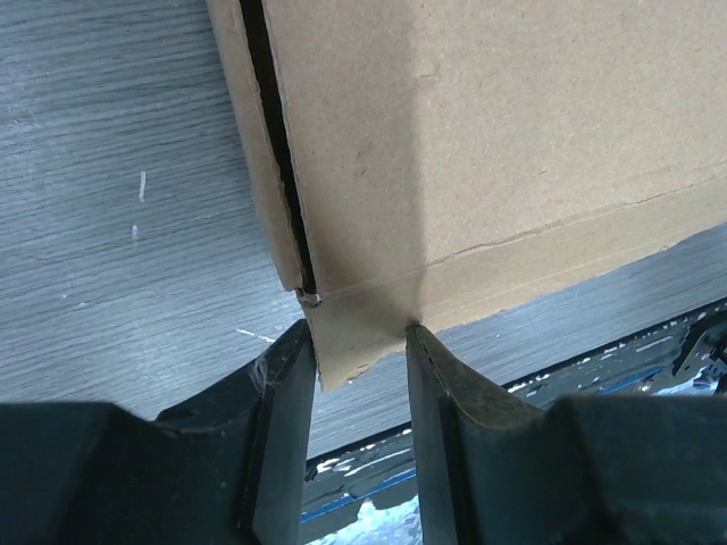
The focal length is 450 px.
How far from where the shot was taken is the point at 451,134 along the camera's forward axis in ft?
0.389

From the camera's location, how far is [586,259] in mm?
156

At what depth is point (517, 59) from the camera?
0.384ft

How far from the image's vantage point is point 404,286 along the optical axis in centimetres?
13.3

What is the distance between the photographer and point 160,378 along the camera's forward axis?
0.634 feet

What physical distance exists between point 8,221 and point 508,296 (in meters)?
0.159

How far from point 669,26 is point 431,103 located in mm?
80

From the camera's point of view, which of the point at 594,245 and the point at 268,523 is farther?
the point at 594,245

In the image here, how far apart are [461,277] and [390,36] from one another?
7.1 cm

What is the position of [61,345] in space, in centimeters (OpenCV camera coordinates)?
(-11.4, 2.7, 16.5)

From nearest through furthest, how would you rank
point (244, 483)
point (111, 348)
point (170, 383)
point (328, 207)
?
point (244, 483)
point (328, 207)
point (111, 348)
point (170, 383)

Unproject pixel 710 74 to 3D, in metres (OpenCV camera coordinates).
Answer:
(0.110, -0.064, 0.140)

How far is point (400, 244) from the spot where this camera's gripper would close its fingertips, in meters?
0.037

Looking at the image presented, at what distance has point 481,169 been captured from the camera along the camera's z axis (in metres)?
0.125

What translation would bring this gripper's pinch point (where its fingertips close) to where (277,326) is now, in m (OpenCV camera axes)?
(-0.036, 0.006, 0.050)

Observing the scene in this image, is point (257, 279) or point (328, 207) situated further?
point (257, 279)

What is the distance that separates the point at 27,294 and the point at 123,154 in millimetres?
61

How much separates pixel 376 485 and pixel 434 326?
0.233m

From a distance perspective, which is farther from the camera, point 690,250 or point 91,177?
point 690,250

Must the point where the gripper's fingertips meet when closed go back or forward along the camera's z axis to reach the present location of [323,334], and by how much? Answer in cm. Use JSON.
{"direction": "back", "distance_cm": 2.0}

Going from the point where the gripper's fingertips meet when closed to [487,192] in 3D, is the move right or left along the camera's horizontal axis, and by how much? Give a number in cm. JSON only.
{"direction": "right", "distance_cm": 3.8}

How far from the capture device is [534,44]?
0.385ft

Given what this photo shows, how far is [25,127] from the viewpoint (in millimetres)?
120

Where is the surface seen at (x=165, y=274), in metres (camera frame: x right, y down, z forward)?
(-0.073, 0.000, 0.163)

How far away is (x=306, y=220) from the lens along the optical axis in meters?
0.116

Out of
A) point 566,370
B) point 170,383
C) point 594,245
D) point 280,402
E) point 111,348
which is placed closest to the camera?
point 280,402

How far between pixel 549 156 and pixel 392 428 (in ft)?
0.705
